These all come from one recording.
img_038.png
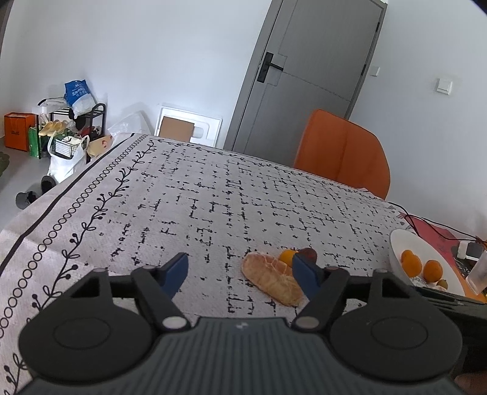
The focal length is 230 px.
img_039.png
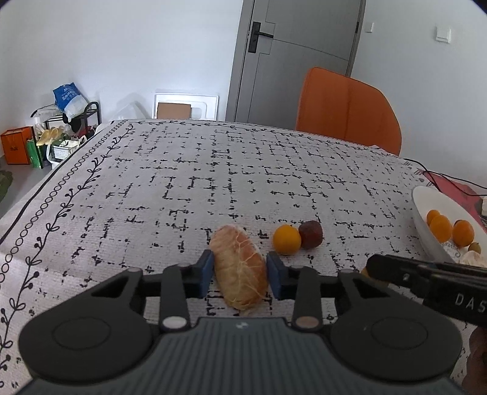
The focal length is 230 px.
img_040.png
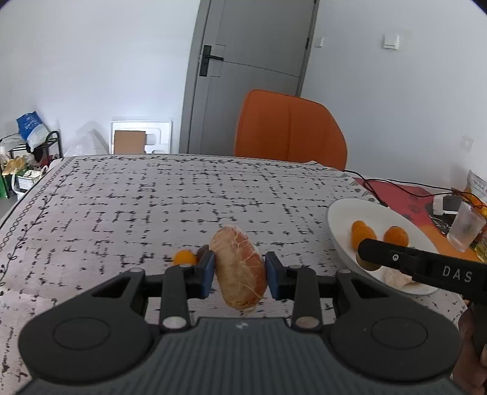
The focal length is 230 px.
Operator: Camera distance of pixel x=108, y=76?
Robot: That's 1.19 m.
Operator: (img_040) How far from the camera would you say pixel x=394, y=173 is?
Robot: Somewhere near 0.86 m.
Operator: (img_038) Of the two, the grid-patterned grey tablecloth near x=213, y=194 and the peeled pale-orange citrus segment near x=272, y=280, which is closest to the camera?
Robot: The peeled pale-orange citrus segment is closest.
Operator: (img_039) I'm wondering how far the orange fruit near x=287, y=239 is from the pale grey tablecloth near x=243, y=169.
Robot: roughly 0.13 m
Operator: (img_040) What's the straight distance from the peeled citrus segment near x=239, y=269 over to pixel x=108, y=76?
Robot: Just about 1.68 m.
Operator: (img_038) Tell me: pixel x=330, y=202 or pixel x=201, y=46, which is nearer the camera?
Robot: Pixel x=330, y=202, I think.
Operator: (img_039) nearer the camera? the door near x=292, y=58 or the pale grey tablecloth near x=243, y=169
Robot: The pale grey tablecloth is nearer.
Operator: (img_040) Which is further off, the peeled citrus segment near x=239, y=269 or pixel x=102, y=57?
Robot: Pixel x=102, y=57 is further.
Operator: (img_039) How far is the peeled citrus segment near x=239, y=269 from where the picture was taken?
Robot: The camera is 0.13 m from the peeled citrus segment near x=239, y=269.
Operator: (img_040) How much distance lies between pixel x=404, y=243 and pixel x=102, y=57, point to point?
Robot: About 1.80 m.
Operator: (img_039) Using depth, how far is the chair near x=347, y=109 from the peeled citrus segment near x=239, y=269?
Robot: Around 0.76 m.
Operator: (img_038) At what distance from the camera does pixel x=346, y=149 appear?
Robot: I'd say 0.79 m.
